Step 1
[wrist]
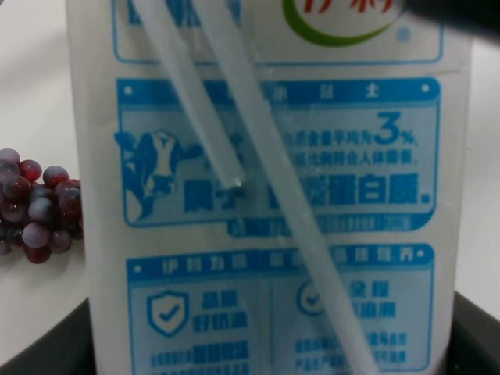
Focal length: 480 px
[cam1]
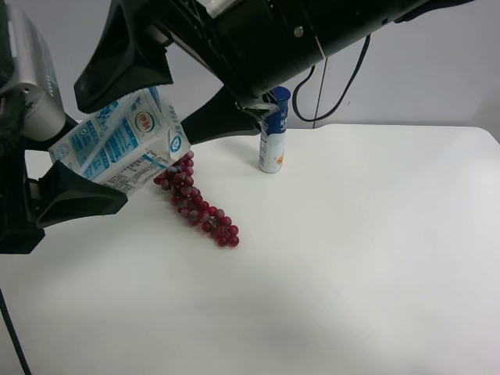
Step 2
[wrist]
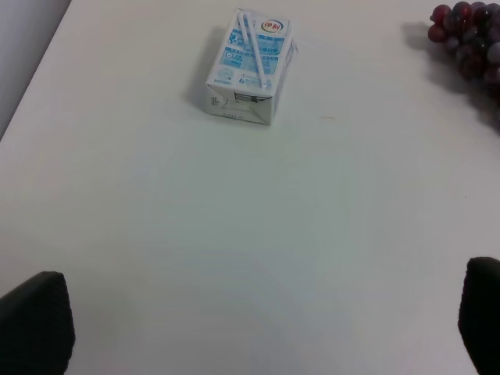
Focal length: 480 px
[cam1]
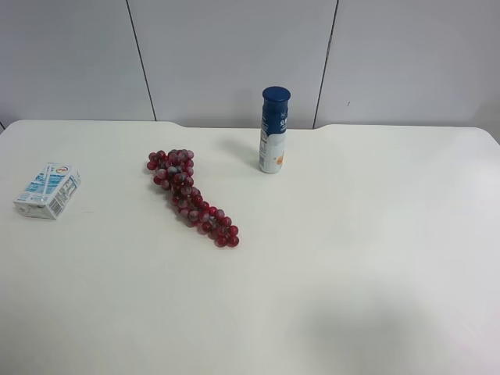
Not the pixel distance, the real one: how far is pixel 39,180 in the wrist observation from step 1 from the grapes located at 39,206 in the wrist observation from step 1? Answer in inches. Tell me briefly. ~1.9 inches
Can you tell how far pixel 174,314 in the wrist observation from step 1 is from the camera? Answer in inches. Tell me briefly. Somewhere near 2.9 inches.
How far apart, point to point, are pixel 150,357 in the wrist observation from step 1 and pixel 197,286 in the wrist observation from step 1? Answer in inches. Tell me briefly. Looks like 0.5 inches.
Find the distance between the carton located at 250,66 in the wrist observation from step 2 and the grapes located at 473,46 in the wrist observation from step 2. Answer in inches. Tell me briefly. Looks like 8.3 inches.
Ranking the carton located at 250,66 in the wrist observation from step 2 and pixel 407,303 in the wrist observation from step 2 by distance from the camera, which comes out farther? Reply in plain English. Farther: the carton located at 250,66 in the wrist observation from step 2
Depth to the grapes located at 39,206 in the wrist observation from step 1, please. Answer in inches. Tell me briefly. Depth: 13.7 inches.
